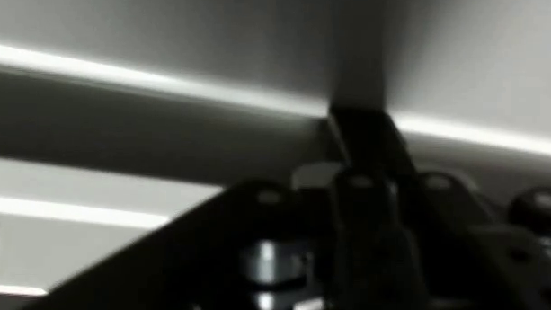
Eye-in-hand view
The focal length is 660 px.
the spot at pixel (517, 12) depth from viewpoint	18.2 centimetres
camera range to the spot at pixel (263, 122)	16.9 centimetres
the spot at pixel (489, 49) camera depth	18.1 centimetres
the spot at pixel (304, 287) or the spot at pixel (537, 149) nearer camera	The spot at pixel (304, 287)
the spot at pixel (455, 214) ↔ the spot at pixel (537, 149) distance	8.1 centimetres
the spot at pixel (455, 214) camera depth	12.0 centimetres
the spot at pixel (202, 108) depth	16.3 centimetres
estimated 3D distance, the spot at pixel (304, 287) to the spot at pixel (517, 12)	10.5 centimetres
